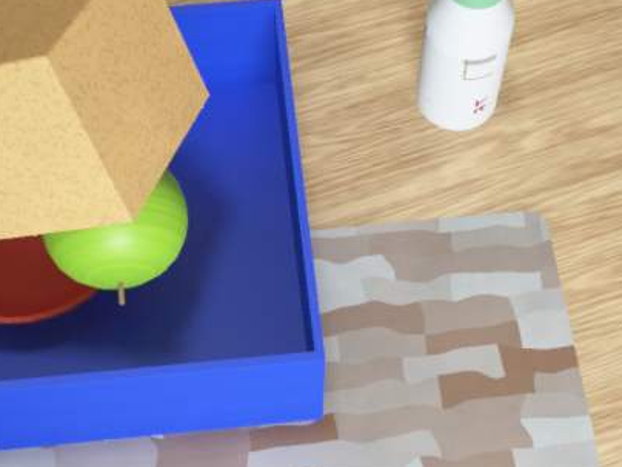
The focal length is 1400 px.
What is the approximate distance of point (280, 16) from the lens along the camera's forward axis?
708 mm

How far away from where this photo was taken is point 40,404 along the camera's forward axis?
63.3cm

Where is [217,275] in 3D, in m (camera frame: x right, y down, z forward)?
(-0.048, 0.021, 0.720)

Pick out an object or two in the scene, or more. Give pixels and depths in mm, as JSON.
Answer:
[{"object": "bottle", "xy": [465, 39], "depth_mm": 695}]

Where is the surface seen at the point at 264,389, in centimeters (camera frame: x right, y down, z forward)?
(-2.2, 7.1, 64.5)

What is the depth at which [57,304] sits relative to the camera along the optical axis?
69.8 centimetres

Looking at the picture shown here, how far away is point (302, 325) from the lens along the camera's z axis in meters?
0.71

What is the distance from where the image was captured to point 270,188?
0.74 m

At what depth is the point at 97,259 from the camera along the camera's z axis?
63.0 centimetres

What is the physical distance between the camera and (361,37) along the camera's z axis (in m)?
0.80

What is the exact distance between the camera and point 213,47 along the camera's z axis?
0.74 metres
